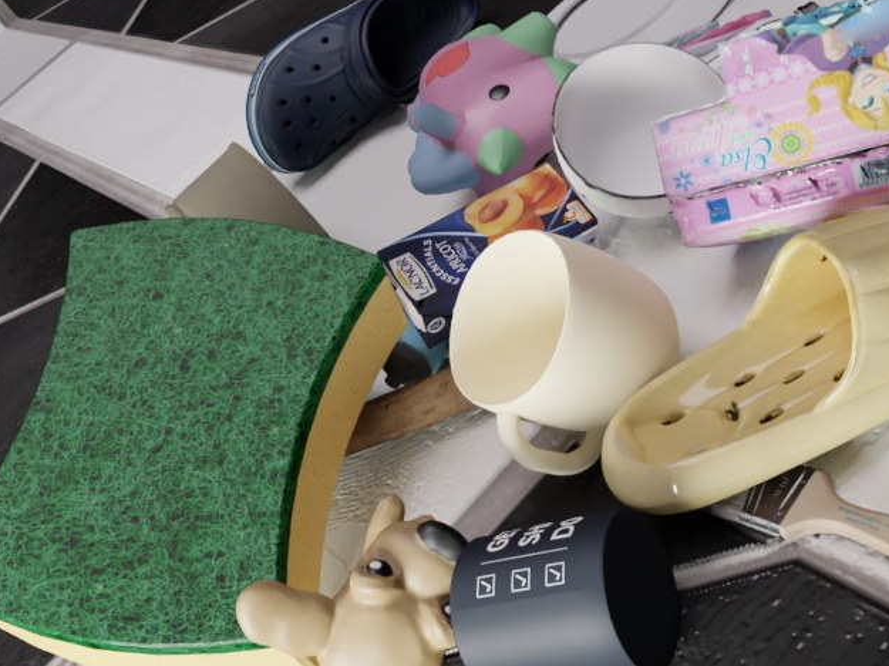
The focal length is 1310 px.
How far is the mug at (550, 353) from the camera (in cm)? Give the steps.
Opposite edges: (650, 279), (509, 455)
Real size: about 11.8 cm
Size in pixels = sqrt((650 - 509)^2 + (455 - 279)^2) = 226 px
Distance from the camera = focal length * real size / size in pixels = 1310 * 11.8 / 226 = 68.4 cm
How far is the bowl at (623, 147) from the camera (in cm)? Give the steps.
Opposite edges: (640, 43), (640, 219)
Real size: about 11.1 cm
Size in pixels = 219 - 43 = 176 px
Distance from the camera = focal length * real size / size in pixels = 1310 * 11.1 / 176 = 82.6 cm
